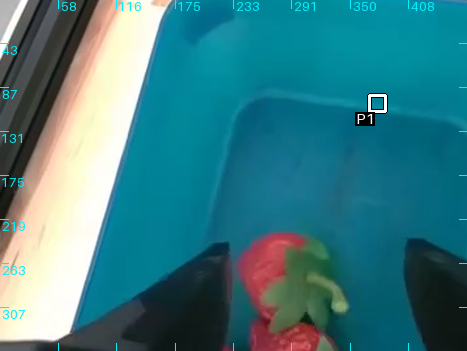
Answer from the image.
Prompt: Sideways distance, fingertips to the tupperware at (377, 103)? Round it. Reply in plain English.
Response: Maybe 3 cm to the right.

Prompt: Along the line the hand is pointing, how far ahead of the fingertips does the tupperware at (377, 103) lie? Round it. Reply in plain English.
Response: Something like 9 cm.

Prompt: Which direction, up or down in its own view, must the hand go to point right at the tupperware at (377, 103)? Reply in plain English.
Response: Camera frame says up.

